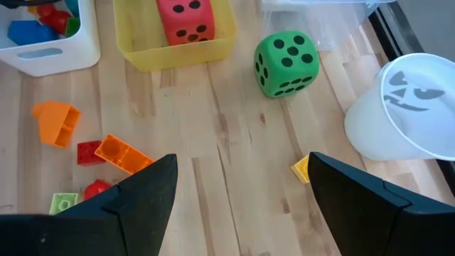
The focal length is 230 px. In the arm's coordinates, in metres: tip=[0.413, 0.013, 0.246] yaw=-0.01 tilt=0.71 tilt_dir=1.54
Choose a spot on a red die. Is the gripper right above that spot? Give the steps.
Red die: pixel (187, 14)
Spot straight below the gripper: (231, 196)
Error right in the image ≈ -0.067 m
Error up in the image ≈ 0.254 m
Image right, in the arm's axes = (cos(yaw), sin(yaw)) = (cos(-0.01), sin(-0.01)) = (1.000, -0.010)
Image up, in the arm's axes = (-sin(yaw), cos(yaw)) = (0.010, 1.000)
Move = error right × image right + error up × image up = -0.067 × (1.000, -0.010) + 0.254 × (0.010, 1.000) = (-0.064, 0.255) m
Goal = tip + move = (0.413, 0.013) + (-0.064, 0.255) = (0.349, 0.268) m
Distance to move = √((-0.064)² + 0.255²) = 0.263 m
Lined up (within 0.02 m)? 0.263 ≥ 0.02, so no
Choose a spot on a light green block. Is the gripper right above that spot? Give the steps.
Light green block: pixel (64, 199)
Spot straight below the gripper: (231, 196)
Error right in the image ≈ -0.227 m
Error up in the image ≈ -0.006 m
Image right, in the arm's axes = (cos(yaw), sin(yaw)) = (cos(-0.01), sin(-0.01)) = (1.000, -0.010)
Image up, in the arm's axes = (-sin(yaw), cos(yaw)) = (0.010, 1.000)
Move = error right × image right + error up × image up = -0.227 × (1.000, -0.010) + (-0.006) × (0.010, 1.000) = (-0.227, -0.004) m
Goal = tip + move = (0.413, 0.013) + (-0.227, -0.004) = (0.186, 0.009) m
Distance to move = √((-0.227)² + (-0.004)²) = 0.227 m
Lined up (within 0.02 m)? 0.227 ≥ 0.02, so no
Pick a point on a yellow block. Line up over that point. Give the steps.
Yellow block: pixel (299, 168)
Spot straight below the gripper: (231, 196)
Error right in the image ≈ 0.102 m
Error up in the image ≈ 0.040 m
Image right, in the arm's axes = (cos(yaw), sin(yaw)) = (cos(-0.01), sin(-0.01)) = (1.000, -0.010)
Image up, in the arm's axes = (-sin(yaw), cos(yaw)) = (0.010, 1.000)
Move = error right × image right + error up × image up = 0.102 × (1.000, -0.010) + 0.040 × (0.010, 1.000) = (0.102, 0.039) m
Goal = tip + move = (0.413, 0.013) + (0.102, 0.039) = (0.515, 0.052) m
Distance to move = √(0.102² + 0.039²) = 0.109 m
Lined up before the move (within 0.02 m)? 0.109 ≥ 0.02, so no
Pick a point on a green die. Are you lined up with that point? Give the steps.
Green die: pixel (286, 57)
Spot straight below the gripper: (231, 196)
Error right in the image ≈ 0.079 m
Error up in the image ≈ 0.189 m
Image right, in the arm's axes = (cos(yaw), sin(yaw)) = (cos(-0.01), sin(-0.01)) = (1.000, -0.010)
Image up, in the arm's axes = (-sin(yaw), cos(yaw)) = (0.010, 1.000)
Move = error right × image right + error up × image up = 0.079 × (1.000, -0.010) + 0.189 × (0.010, 1.000) = (0.081, 0.188) m
Goal = tip + move = (0.413, 0.013) + (0.081, 0.188) = (0.494, 0.201) m
Distance to move = √(0.081² + 0.188²) = 0.205 m
Lined up (within 0.02 m)? 0.205 ≥ 0.02, so no
